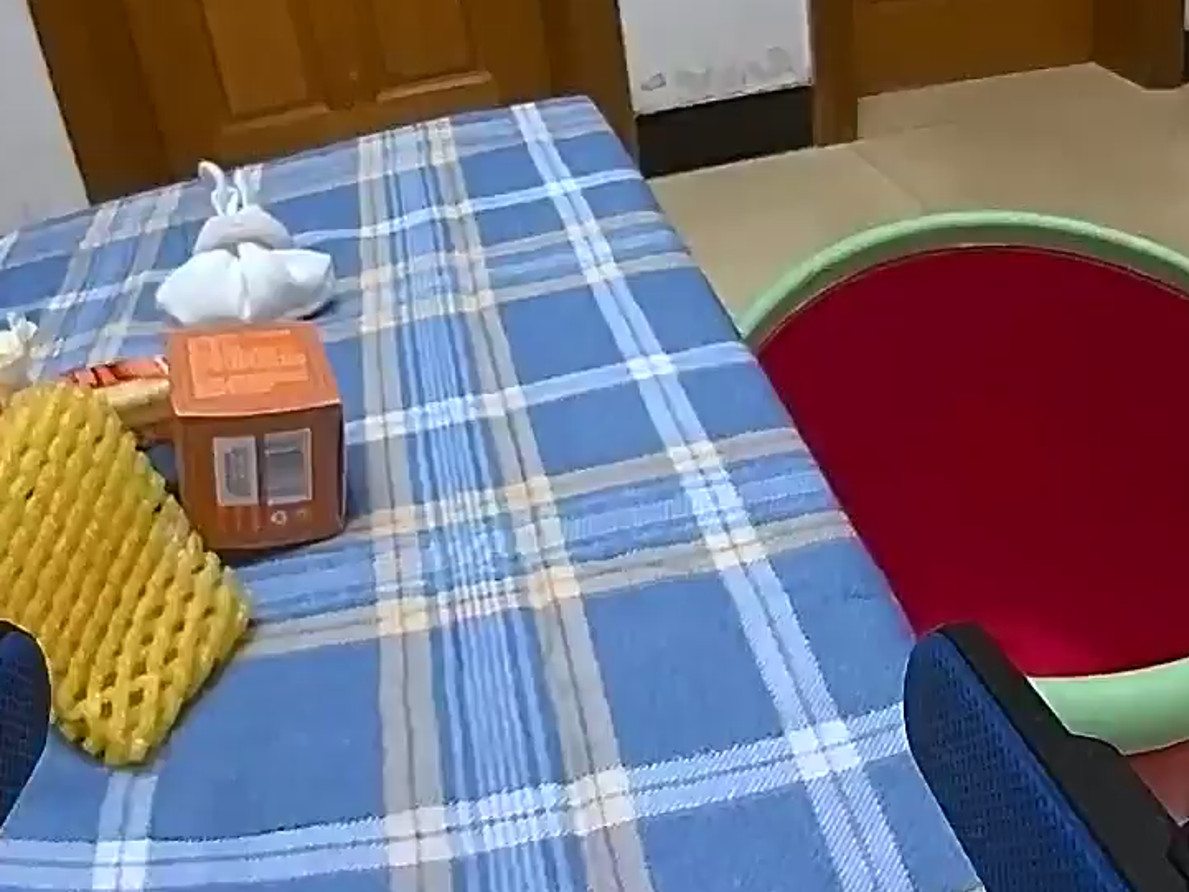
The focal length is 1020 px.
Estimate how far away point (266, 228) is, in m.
0.389
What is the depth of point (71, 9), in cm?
159.8
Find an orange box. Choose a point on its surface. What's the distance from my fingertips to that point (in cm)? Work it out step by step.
Where the fingertips would meet: pixel (494, 617), depth ≈ 12.9 cm
Orange box: pixel (256, 408), depth ≈ 25.4 cm
Ahead = object depth − fingertip depth = 25.4 − 12.9 = 12.5 cm
Right of the fingertips ≈ -5.9 cm
Down from the fingertips ≈ -1.8 cm
Distance = √(ahead² + right² + down²) = √(12.5² + (-5.9)² + (-1.8)²) = 13.9 cm
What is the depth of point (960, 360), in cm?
39.5
